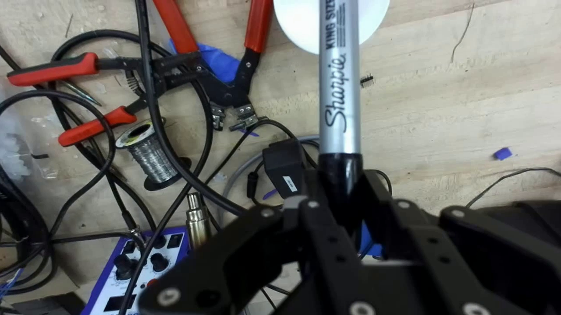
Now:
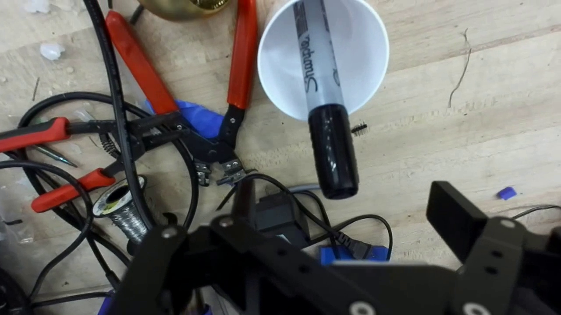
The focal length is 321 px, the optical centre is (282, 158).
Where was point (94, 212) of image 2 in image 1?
[117, 145]
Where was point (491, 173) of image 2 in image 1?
[488, 132]
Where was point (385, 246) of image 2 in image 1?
hidden
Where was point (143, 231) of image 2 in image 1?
[159, 167]
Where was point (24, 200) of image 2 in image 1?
[51, 137]
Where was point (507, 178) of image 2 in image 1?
[503, 138]
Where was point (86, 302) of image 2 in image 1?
[100, 246]
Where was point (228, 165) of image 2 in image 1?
[241, 110]
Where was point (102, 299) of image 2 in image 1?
[116, 241]
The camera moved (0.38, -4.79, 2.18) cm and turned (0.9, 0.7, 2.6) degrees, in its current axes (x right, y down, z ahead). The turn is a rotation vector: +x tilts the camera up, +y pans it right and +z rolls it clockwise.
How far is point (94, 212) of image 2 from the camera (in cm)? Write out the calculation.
In image 1: (117, 145)
Lens distortion: small
With the camera's turn undone = (117, 145) rotated by (-0.9, -0.7, -2.6) degrees = (112, 158)
Shift in y = 158 − 212 = -54 px
Pixels from centre = 158 − 158 = 0 px
Depth = (focal length × move down − pixels from centre × move ahead) ÷ shift = (321 × (-4.79) − 0 × 2.18) ÷ (-54) = (-1537.59 − 0) ÷ (-54) = -1537.59 ÷ (-54) = 28.5 cm
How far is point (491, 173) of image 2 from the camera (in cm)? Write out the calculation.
In image 1: (488, 132)
Lens distortion: small
With the camera's turn undone = (488, 132) rotated by (-0.9, -0.7, -2.6) degrees = (481, 128)
Shift in y = 128 − 173 = -45 px
Pixels from centre = 128 − 158 = -30 px
Depth = (focal length × move down − pixels from centre × move ahead) ÷ shift = (321 × (-4.79) − (-30) × 2.18) ÷ (-45) = (-1537.59 − (-65.4)) ÷ (-45) = -1472.19 ÷ (-45) = 32.7 cm
